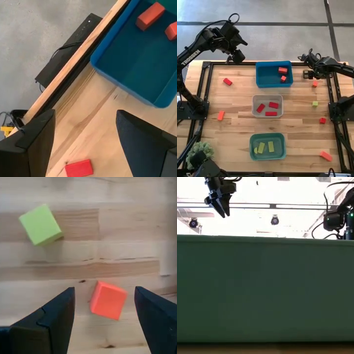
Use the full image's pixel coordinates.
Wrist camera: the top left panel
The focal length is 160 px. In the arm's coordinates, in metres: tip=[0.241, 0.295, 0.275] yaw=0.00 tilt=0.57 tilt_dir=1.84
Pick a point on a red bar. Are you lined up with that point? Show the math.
Red bar: pixel (78, 169)
Where the gripper would land: (99, 120)
Offset right in the picture ≈ -0.050 m
Offset up in the picture ≈ -0.110 m
Picture right, in the arm's axes = (cos(yaw), sin(yaw)) = (cos(0.00), sin(0.00)) = (1.000, 0.000)
Picture up, in the arm's axes = (-sin(yaw), cos(yaw)) = (0.000, 1.000)
Move = offset right × picture right + offset up × picture up = -0.050 × (1.000, 0.000) + (-0.110) × (0.000, 1.000) = (-0.050, -0.110) m
Goal = tip + move = (0.241, 0.295) + (-0.050, -0.110) = (0.191, 0.185) m
Length of the move = √((-0.050)² + (-0.110)²) = 0.121 m
Lined up (within 0.02 m)? 0.121 ≥ 0.02, so no
